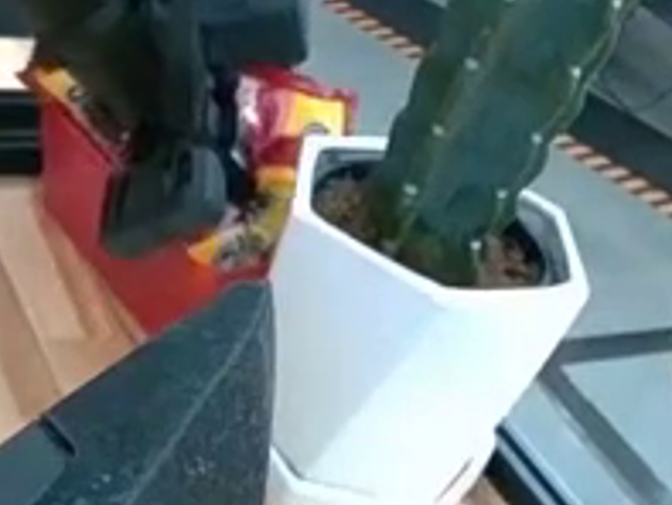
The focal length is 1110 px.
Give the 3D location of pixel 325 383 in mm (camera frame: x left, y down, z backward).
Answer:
(4, 54, -474)

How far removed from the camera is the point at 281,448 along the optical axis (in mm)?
503

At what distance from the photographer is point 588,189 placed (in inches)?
116.29

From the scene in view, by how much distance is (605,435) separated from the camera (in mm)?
2040

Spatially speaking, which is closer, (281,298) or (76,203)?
(281,298)

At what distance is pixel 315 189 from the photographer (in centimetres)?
49.0

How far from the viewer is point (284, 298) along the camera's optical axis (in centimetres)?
47.8

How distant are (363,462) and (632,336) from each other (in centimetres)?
199.1

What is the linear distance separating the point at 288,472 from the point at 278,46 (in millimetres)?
187

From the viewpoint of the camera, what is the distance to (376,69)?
3275 mm

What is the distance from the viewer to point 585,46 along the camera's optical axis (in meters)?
0.41

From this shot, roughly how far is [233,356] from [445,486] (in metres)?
0.43

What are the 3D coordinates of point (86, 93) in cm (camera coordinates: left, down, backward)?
(11.0, -7.1, -49.7)

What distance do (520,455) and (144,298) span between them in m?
0.21

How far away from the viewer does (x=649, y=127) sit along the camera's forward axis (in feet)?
11.32

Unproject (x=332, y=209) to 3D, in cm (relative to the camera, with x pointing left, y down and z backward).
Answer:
(0.1, -1.9, -48.8)

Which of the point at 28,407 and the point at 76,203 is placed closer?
the point at 28,407

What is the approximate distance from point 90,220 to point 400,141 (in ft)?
0.71

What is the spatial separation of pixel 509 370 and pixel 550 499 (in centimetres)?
11.1

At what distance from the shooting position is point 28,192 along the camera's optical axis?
67.0 centimetres
